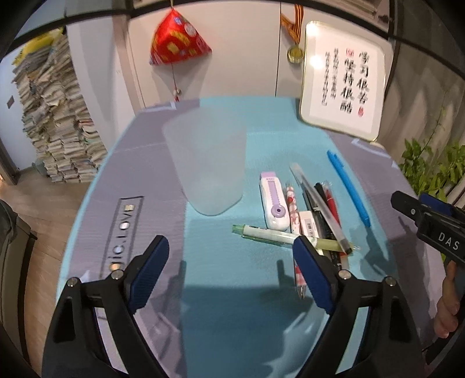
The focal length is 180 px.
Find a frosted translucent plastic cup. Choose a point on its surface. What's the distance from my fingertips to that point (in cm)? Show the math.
Where the fingertips would meet: at (233, 236), depth ≈ 13.1 cm
Frosted translucent plastic cup: at (205, 165), depth ≈ 14.3 cm
Ahead = object depth - fingertip depth = 14.3 - 13.1 = 1.2 cm
Right of the fingertips ≈ -2.3 cm
Down from the fingertips ≈ -5.4 cm
Distance = √(ahead² + right² + down²) = √(1.2² + (-2.3)² + (-5.4)²) = 6.0 cm
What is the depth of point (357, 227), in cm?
18.5
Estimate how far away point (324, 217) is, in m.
0.19
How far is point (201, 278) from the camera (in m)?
0.16
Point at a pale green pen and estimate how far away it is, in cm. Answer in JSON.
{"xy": [273, 233], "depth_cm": 17.5}
